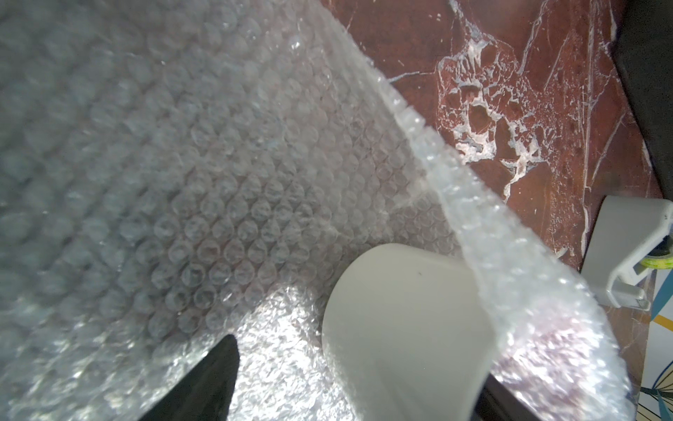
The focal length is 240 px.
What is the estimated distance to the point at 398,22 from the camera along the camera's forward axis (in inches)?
5.60

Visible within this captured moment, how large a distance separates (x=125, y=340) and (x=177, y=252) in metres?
0.04

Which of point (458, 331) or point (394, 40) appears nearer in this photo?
point (458, 331)

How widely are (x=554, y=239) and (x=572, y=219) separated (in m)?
0.04

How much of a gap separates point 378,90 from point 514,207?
16.2cm

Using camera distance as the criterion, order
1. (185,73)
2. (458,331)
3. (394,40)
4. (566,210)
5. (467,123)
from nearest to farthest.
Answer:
(458,331), (185,73), (394,40), (467,123), (566,210)

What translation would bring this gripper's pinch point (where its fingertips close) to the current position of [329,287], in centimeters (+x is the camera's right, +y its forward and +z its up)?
(-0.3, 3.8, 0.9)

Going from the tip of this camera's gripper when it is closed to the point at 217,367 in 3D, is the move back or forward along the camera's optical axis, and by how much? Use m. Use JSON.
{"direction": "back", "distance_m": 0.017}

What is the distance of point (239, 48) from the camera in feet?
0.35

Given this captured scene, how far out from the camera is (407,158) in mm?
151

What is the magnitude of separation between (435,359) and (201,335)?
3.86 inches

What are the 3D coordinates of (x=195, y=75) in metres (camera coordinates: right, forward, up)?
(-0.059, 0.099, 0.053)

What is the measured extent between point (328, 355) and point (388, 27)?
0.579 ft

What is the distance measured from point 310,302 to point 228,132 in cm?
9.0

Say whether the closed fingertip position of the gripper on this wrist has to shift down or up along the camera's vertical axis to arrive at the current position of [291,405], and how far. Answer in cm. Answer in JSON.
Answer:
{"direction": "down", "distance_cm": 4.9}

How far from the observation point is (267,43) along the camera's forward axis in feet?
0.36

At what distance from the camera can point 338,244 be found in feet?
0.44

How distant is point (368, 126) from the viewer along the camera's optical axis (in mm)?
138

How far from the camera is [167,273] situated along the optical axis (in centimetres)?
9.9

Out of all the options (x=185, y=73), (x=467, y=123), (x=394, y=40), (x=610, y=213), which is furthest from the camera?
(x=610, y=213)

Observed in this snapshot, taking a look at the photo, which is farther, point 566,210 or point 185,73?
point 566,210

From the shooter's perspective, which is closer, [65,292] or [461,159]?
[65,292]

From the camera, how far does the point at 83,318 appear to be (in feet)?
0.29

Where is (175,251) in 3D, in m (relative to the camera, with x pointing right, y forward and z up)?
(-0.068, 0.100, -0.017)

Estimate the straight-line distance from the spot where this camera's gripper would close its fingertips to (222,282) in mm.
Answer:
57

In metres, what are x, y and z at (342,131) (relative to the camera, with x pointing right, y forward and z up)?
(0.004, 0.131, 0.040)

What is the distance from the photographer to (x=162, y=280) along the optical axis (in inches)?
3.89
